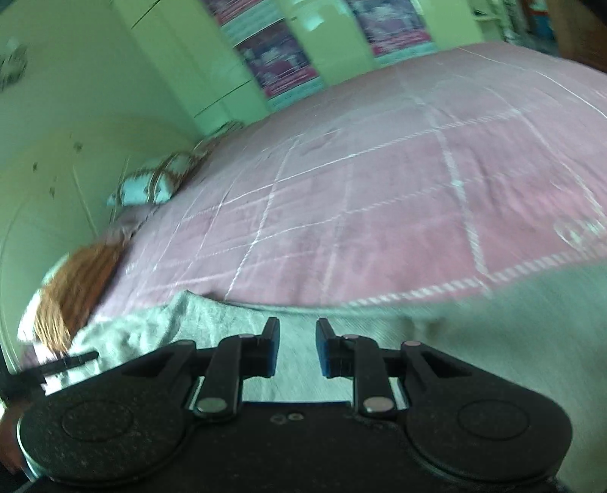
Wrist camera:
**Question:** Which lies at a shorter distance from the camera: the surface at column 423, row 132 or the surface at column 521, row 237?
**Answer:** Closer: the surface at column 521, row 237

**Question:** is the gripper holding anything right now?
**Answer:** no, its jaws are open and empty

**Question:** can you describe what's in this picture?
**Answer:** a black gripper is in front of a bed with a pink checked cover and a grey-green cloth along its near side, with pillows by the headboard and pale green cabinets behind.

